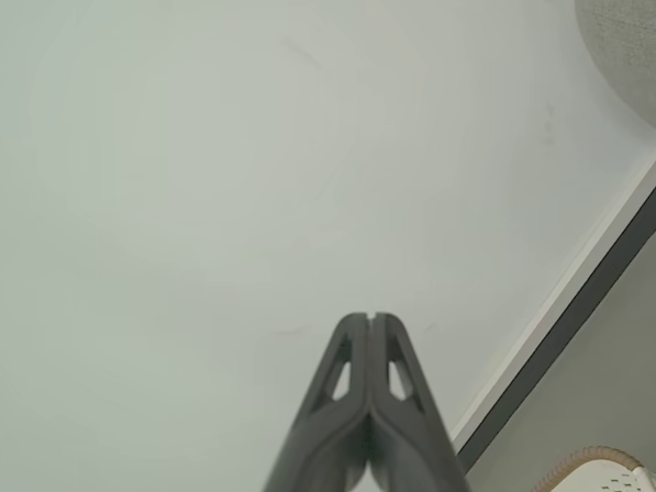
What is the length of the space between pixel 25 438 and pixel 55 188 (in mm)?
392

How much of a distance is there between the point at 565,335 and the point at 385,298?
0.27 meters

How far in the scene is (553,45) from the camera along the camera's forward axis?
0.55 metres

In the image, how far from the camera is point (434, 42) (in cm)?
54.3

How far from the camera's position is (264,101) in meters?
0.56

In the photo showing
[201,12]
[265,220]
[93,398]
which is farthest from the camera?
[93,398]

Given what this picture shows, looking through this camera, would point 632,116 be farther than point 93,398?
No

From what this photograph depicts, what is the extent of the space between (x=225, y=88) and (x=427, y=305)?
352 mm

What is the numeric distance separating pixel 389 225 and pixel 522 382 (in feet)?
1.07

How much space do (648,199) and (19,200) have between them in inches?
28.19

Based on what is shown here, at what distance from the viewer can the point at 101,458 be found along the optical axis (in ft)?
2.57

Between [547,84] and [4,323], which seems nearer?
[547,84]

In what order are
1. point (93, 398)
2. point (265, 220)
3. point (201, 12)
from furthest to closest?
point (93, 398), point (265, 220), point (201, 12)

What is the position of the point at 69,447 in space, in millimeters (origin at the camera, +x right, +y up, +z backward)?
(-369, -288, -773)

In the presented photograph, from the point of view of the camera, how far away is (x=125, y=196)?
1.983ft

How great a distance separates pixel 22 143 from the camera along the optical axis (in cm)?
57.5

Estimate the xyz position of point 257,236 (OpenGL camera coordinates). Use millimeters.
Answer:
(-80, 10, -632)

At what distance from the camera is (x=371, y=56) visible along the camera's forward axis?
0.55 m

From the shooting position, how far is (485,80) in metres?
0.56

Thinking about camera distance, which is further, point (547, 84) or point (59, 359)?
point (59, 359)

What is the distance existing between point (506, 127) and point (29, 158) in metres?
0.50

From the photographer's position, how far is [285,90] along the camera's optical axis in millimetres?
560

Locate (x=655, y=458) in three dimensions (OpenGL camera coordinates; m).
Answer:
(0.355, -0.230, -0.531)
